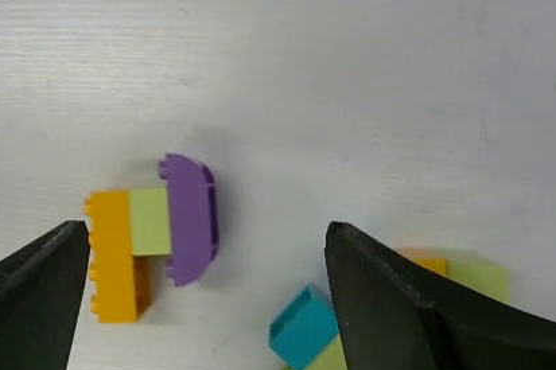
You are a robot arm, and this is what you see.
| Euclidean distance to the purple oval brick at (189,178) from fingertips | 10.1 cm |
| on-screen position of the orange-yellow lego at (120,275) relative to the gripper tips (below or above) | below |
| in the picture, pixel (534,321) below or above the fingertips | below |
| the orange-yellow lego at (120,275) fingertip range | 11.5 cm |
